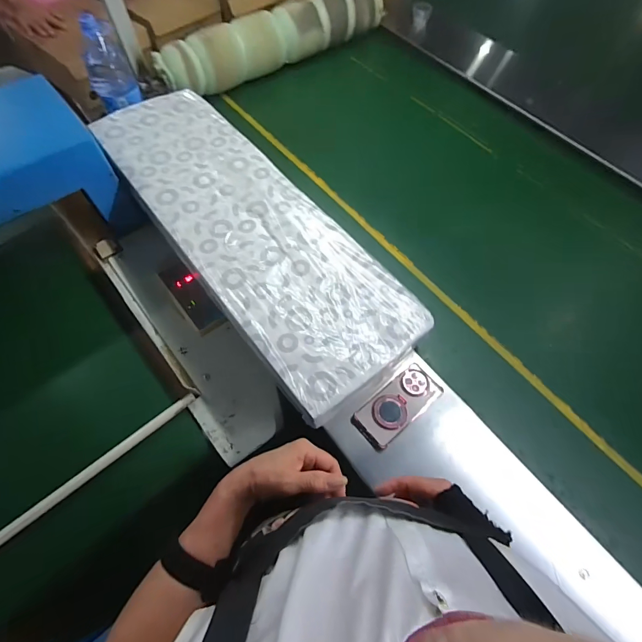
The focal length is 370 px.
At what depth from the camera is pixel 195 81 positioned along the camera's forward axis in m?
1.04

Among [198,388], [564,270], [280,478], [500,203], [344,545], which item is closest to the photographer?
[344,545]

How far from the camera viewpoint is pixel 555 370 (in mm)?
1410

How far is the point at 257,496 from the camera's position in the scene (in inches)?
14.62

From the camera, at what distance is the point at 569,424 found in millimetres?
702

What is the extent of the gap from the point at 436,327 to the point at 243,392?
16.77 inches

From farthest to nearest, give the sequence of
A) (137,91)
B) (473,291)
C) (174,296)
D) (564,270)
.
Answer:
1. (473,291)
2. (564,270)
3. (137,91)
4. (174,296)

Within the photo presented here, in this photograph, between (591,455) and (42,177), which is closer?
(591,455)

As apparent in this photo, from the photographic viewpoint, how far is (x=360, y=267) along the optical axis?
2.328 feet

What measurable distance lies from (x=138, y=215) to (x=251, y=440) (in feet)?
1.94

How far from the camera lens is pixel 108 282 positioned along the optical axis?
0.81 metres

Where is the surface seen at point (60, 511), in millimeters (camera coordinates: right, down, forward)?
(-506, 370, 716)

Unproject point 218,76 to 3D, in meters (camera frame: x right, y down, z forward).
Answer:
(-0.297, -0.707, 1.064)

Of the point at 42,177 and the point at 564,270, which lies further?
the point at 564,270

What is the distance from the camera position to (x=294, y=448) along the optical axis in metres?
0.41

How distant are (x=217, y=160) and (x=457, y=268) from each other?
4.000 feet

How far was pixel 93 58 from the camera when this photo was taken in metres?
0.86

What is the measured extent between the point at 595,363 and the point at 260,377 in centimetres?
114.8

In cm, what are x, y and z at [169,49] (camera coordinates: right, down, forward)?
(-40.5, -72.4, 98.3)

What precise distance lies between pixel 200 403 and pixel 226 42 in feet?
3.31

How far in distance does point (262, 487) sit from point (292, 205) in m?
0.57

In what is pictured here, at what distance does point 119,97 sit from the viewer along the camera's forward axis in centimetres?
92.1

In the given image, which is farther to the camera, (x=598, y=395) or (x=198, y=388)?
(x=598, y=395)
